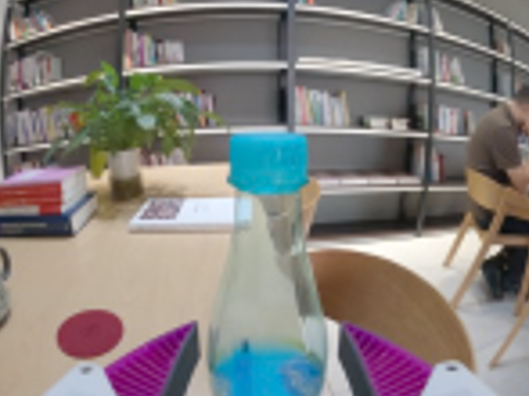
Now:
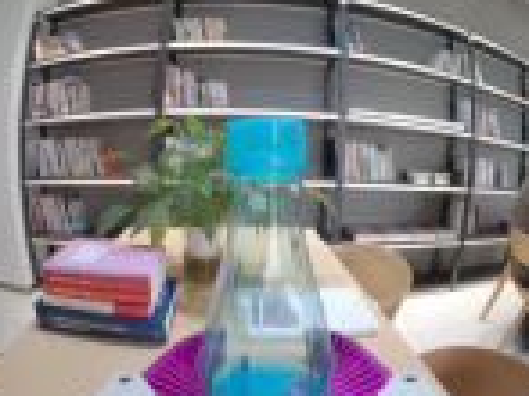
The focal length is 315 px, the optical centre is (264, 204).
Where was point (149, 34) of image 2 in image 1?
[110, 5]
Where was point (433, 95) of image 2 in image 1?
[391, 44]
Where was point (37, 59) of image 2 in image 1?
[12, 40]
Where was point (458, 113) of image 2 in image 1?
[418, 61]
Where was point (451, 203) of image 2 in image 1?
[414, 149]
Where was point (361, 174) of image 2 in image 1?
[314, 120]
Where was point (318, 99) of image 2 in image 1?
[271, 50]
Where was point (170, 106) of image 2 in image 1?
[130, 67]
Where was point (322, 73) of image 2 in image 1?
[275, 27]
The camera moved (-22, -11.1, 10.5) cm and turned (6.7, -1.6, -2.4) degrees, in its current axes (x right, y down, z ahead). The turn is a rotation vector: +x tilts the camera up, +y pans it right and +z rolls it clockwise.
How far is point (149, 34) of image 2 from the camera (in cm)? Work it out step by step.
Same point in image 1: (110, 5)
Lens distortion: too large to triangulate
Depth ≈ 186.6 cm
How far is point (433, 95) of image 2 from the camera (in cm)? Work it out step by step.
Same point in image 1: (391, 44)
Lens distortion: too large to triangulate
Depth ≈ 211.4 cm
